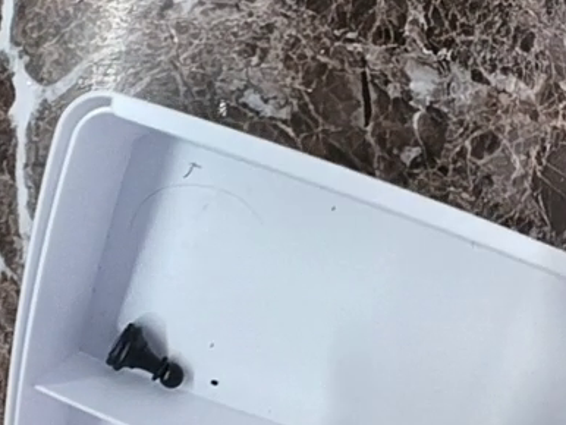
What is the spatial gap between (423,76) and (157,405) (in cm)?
12.9

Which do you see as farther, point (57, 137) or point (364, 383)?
point (364, 383)

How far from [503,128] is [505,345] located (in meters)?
0.070

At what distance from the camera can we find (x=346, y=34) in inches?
5.90

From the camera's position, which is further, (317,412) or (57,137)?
(317,412)

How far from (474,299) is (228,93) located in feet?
0.329

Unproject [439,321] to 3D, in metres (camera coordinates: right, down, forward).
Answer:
(0.049, 0.034, 0.149)

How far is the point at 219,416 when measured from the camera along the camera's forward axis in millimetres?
146

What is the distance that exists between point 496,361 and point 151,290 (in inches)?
4.47

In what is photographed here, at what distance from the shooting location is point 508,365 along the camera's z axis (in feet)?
0.488

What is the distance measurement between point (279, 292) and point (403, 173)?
5.3cm

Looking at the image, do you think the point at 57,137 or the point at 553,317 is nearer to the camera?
the point at 57,137

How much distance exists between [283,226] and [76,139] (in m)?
0.065

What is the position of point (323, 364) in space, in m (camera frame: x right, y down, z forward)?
(0.012, 0.047, 0.152)

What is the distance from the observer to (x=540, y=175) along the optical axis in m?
0.148

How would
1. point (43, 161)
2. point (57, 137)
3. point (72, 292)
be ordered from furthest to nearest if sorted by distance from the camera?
point (43, 161)
point (72, 292)
point (57, 137)

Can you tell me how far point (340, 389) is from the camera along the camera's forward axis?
152 mm

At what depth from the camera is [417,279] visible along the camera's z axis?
0.488 ft

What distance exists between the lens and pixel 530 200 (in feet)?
0.490

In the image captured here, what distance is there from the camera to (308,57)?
0.495 feet

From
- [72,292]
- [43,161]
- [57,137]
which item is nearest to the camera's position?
[57,137]

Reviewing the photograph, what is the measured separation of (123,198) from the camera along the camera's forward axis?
0.496ft

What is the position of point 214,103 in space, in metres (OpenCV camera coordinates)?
(-0.021, -0.034, 0.153)
